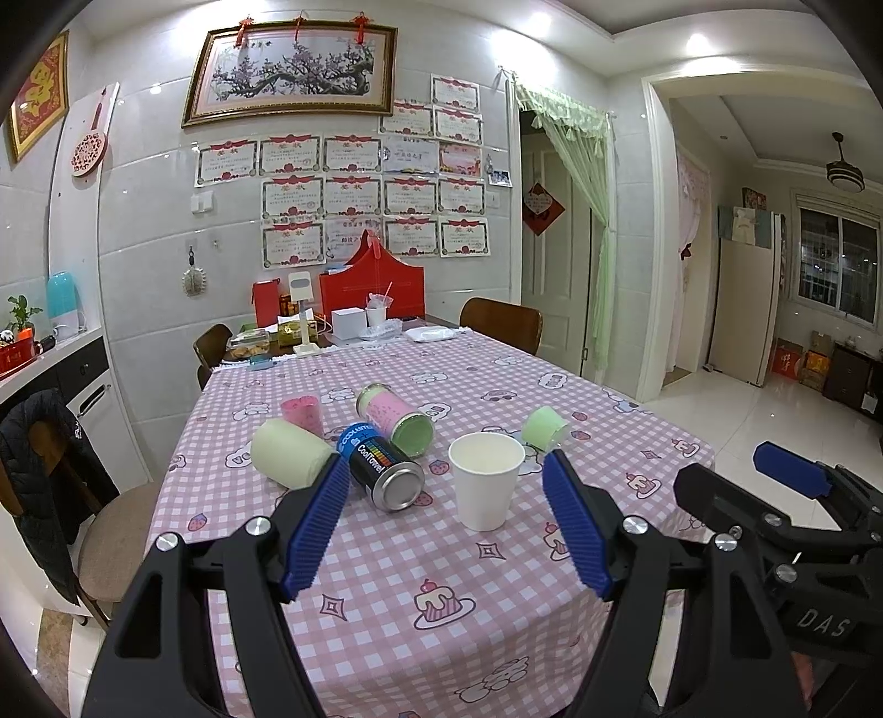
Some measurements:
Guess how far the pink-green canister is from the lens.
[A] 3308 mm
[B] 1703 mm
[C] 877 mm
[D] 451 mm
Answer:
[D] 451 mm
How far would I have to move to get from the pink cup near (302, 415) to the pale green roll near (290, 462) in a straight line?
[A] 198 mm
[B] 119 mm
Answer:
[B] 119 mm
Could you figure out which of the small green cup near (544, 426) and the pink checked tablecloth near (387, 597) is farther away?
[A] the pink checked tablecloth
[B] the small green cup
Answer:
[B] the small green cup
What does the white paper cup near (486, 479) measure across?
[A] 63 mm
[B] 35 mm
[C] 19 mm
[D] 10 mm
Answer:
[A] 63 mm
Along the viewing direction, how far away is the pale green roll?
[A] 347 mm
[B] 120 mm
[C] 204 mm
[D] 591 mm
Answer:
[A] 347 mm
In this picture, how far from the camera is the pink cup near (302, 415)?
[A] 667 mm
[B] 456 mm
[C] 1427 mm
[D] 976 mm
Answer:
[B] 456 mm
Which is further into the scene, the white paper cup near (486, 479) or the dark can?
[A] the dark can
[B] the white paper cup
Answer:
[A] the dark can
